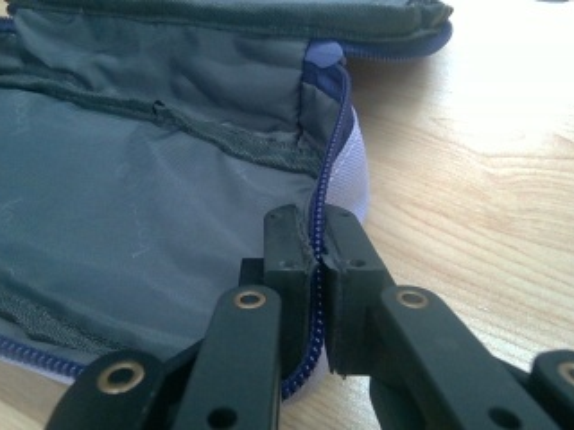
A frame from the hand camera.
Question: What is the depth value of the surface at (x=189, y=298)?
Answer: 0.100 m.

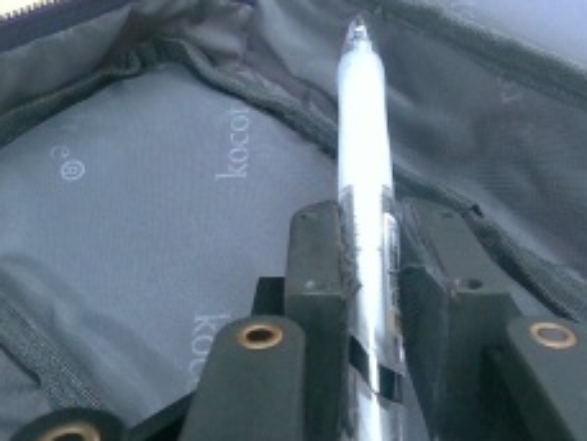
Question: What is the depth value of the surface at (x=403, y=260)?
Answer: 0.089 m.

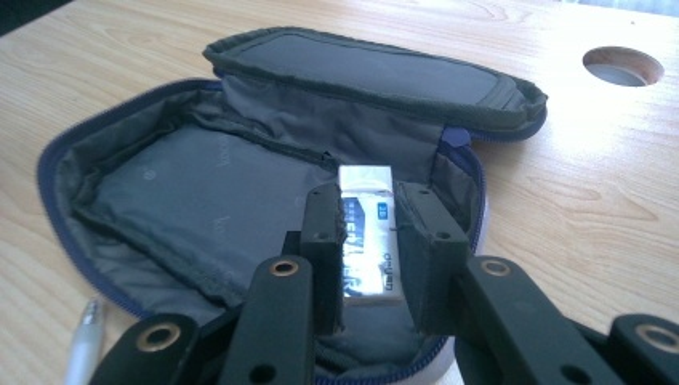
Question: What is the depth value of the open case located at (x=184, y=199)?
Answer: 0.198 m.

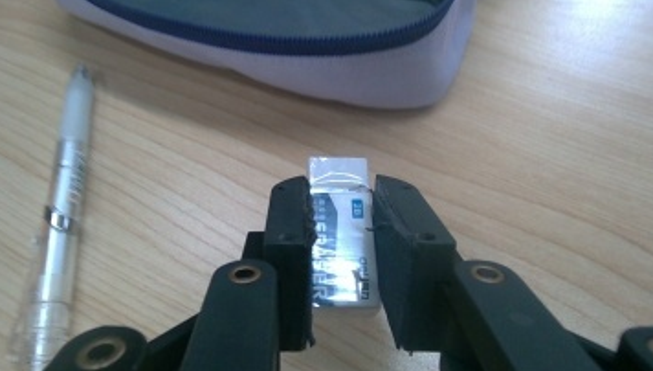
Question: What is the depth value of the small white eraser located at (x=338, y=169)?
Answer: 0.100 m.

